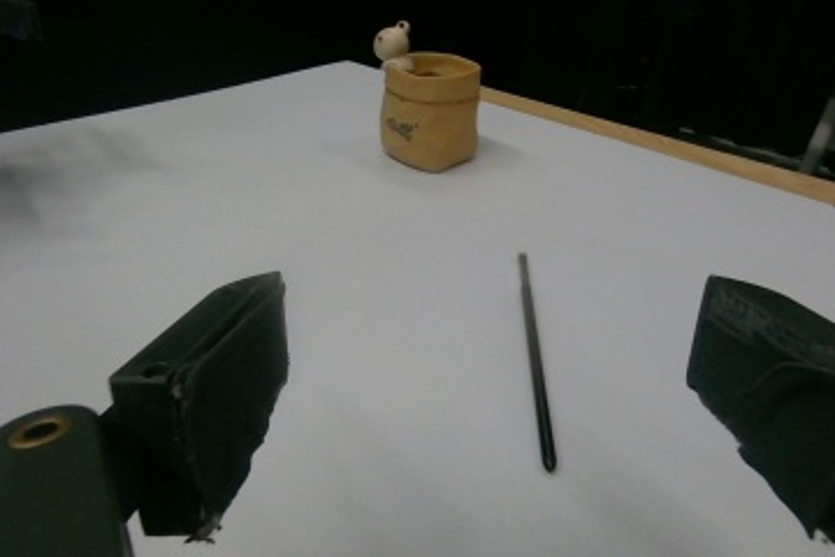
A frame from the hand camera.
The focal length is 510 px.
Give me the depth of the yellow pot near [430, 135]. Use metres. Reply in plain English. From the viewpoint of this photo, the yellow pot near [430, 135] is 0.394 m away.
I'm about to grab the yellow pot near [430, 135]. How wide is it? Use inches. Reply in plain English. The yellow pot near [430, 135] measures 3.1 in across.
